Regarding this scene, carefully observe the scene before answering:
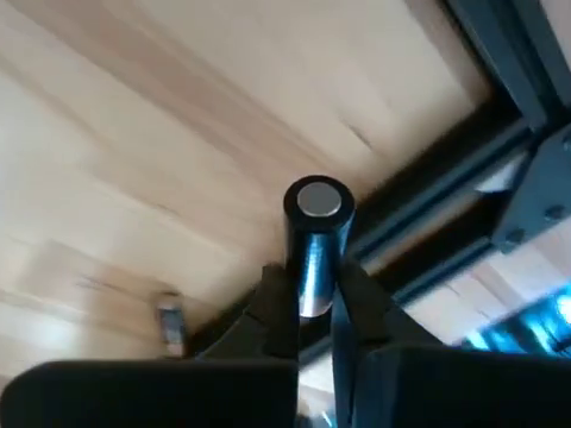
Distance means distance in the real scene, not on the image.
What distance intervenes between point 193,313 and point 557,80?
0.209 metres

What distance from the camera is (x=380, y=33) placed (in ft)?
0.477

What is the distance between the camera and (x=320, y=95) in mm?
156

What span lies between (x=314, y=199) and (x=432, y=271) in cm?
15.7

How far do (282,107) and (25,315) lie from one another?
18.4 centimetres

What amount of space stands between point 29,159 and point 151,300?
10.3 centimetres

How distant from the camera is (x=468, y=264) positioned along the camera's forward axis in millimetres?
217

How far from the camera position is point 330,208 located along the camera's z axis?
83mm

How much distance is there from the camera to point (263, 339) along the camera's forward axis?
6.4 cm

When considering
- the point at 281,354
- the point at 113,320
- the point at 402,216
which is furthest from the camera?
the point at 113,320

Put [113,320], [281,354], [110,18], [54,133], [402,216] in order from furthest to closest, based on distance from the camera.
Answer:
1. [113,320]
2. [402,216]
3. [54,133]
4. [110,18]
5. [281,354]

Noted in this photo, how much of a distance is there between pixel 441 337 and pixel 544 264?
91mm

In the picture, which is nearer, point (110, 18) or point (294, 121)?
point (110, 18)

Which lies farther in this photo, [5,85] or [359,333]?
[5,85]

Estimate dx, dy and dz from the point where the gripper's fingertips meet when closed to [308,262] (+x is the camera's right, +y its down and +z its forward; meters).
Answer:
(0.003, -0.009, -0.021)

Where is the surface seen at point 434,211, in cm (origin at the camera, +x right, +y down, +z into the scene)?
(6.9, -0.1, 18.5)

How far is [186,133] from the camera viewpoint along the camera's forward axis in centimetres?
15.5

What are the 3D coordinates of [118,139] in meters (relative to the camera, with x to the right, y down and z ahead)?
(-0.068, -0.030, 0.151)

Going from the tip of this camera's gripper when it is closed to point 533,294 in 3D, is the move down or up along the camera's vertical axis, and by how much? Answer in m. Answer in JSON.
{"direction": "down", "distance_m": 0.040}

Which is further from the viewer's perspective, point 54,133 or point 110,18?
point 54,133

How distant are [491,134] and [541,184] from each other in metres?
0.040

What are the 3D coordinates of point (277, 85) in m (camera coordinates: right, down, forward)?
(-0.003, -0.050, 0.150)

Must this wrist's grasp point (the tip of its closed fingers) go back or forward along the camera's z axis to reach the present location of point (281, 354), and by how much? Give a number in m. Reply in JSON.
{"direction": "back", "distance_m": 0.050}

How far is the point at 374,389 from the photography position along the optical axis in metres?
0.051

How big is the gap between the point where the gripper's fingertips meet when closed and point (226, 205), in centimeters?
8.3

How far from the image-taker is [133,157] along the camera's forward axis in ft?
0.515

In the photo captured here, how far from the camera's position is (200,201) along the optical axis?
0.179 meters
